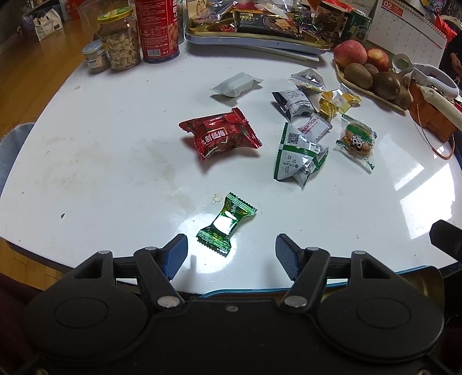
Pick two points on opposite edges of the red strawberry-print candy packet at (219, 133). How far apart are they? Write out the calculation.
True size ≈ 4.2 cm
Endpoints: (215, 115), (224, 150)
Size in the image = sqrt((224 - 215)^2 + (150 - 115)^2) = 36 px
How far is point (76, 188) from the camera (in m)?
0.217
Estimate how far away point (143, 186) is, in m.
0.227
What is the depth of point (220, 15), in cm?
31.4
